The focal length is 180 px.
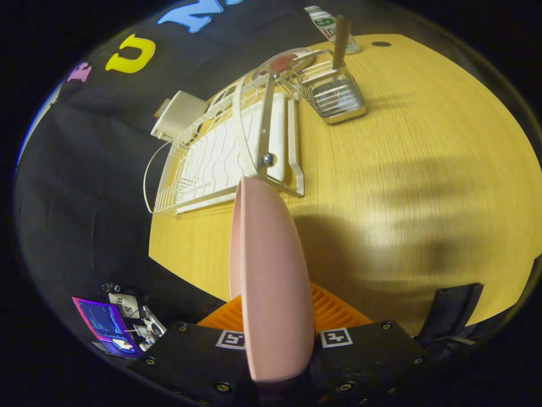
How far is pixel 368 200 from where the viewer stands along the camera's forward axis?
17.4cm

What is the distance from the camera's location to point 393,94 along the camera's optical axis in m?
0.172

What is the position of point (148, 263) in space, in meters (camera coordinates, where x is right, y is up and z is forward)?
(-0.779, -0.412, 0.920)

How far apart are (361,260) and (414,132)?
0.179 meters

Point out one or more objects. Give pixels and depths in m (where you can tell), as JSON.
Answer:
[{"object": "white box", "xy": [176, 113], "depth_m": 0.514}, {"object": "pink plate", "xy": [269, 265]}, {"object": "wire basket", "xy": [333, 96]}, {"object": "wooden table", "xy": [427, 169], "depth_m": 0.135}, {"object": "bottle", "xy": [326, 22]}, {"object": "white wire dish rack", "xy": [218, 158]}]

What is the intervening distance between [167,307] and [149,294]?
6.03 inches

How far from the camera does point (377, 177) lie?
0.173 meters

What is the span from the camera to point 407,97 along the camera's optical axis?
15.7 cm

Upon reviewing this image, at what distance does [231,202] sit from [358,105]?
0.884ft

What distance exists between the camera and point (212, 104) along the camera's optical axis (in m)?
0.585

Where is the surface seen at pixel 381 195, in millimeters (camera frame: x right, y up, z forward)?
(113, 10, 166)

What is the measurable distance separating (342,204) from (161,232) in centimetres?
62.9

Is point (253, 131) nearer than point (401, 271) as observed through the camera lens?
No

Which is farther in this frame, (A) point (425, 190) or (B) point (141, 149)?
(B) point (141, 149)

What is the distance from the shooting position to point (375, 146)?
0.181 m

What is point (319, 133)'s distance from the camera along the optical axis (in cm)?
23.8

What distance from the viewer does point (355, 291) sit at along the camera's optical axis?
158mm

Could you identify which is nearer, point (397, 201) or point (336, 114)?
point (397, 201)
